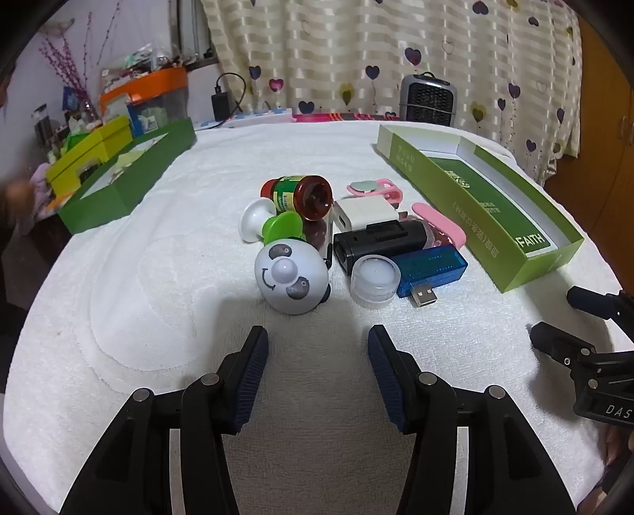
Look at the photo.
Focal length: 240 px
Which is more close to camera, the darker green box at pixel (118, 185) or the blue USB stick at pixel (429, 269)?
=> The blue USB stick.
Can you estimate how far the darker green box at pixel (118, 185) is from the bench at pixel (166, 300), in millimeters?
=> 160 mm.
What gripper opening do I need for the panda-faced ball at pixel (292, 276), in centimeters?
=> 3.8 cm.
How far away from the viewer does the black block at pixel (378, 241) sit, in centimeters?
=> 14.4 cm.
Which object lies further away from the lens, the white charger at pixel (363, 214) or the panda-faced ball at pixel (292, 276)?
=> The white charger.
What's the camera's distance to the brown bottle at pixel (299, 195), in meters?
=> 0.151 m.
